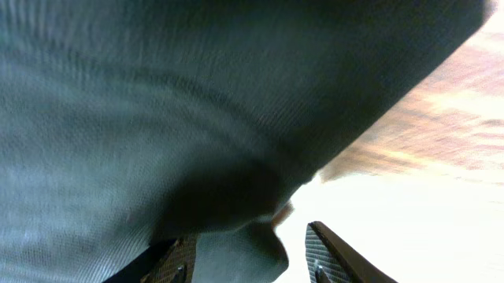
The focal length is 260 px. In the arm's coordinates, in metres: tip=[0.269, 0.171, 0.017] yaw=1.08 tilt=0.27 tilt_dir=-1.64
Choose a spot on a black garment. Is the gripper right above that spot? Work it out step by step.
Black garment: pixel (183, 103)
Spot straight below the gripper: (257, 206)
Gap right in the image: about -0.026 m
Gap up in the image: about 0.045 m
Image right, in the arm's axes = (cos(yaw), sin(yaw)) = (cos(1.08), sin(1.08)) = (0.471, 0.882)
Image up, in the arm's axes = (-sin(yaw), cos(yaw)) = (-0.882, 0.471)
Move = gap right * image right + gap up * image up = -0.026 * (0.471, 0.882) + 0.045 * (-0.882, 0.471) = (-0.052, -0.002) m
Target = tip + move = (0.269, 0.171) + (-0.052, -0.002) = (0.217, 0.169) m
Length of the move = sqrt((-0.052)^2 + (-0.002)^2) = 0.052 m
Lined up (within 0.02 m)? 0.052 >= 0.02, so no
